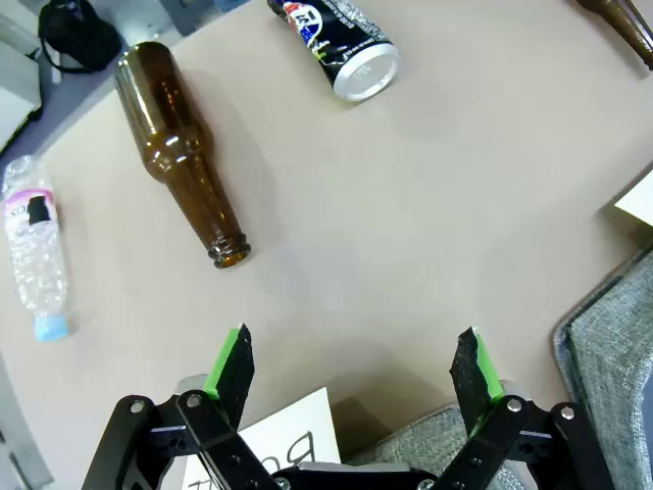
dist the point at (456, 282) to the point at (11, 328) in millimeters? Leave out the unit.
432

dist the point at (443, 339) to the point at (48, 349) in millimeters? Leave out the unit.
349

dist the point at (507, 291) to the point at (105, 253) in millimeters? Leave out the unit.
309

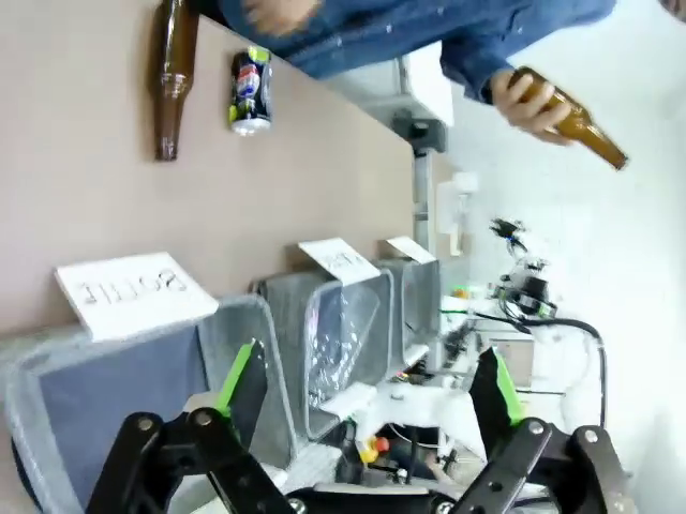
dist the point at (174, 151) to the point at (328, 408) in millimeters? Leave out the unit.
438

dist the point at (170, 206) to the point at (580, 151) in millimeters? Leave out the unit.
3512

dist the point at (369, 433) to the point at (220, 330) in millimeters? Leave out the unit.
744

